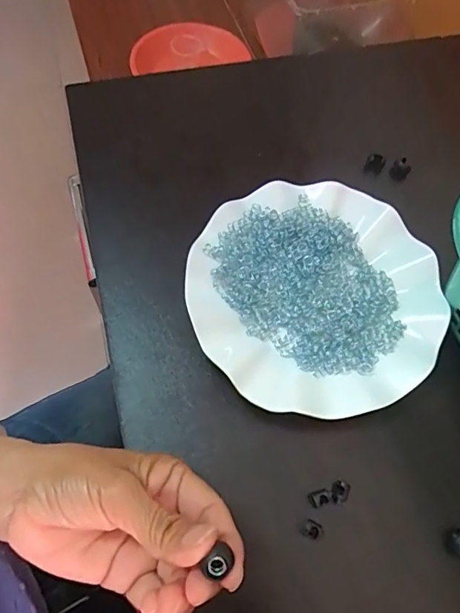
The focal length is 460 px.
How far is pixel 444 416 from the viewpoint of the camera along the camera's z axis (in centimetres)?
31.3

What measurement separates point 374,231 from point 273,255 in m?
0.086

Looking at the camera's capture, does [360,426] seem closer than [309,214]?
Yes

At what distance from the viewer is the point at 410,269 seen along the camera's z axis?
355 millimetres

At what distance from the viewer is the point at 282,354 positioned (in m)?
0.328

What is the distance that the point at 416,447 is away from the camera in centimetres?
30.7

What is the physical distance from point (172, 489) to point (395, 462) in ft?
0.484

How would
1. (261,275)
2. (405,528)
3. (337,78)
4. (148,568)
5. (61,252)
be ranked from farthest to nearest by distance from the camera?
(61,252) → (337,78) → (261,275) → (405,528) → (148,568)

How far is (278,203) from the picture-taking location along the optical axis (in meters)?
0.364

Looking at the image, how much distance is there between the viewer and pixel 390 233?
363mm

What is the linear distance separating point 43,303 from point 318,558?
40.04 inches

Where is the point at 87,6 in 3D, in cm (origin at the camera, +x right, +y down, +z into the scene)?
(-26.0, -54.6, 81.4)

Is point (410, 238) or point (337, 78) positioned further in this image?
point (337, 78)

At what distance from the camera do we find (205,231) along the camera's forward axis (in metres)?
0.347

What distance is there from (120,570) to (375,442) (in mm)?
172

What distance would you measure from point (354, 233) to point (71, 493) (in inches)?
10.67

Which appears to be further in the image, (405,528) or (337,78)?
(337,78)

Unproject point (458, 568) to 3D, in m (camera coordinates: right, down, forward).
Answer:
(0.139, 0.160, 0.286)

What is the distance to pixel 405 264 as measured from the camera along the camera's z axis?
35.7 cm

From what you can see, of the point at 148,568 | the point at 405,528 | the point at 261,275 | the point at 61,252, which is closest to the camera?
the point at 148,568

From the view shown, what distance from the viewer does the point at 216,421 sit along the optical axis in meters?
0.306

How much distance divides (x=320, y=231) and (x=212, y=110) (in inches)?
6.32

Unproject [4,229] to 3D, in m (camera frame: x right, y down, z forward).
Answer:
(-0.574, -0.196, 1.146)
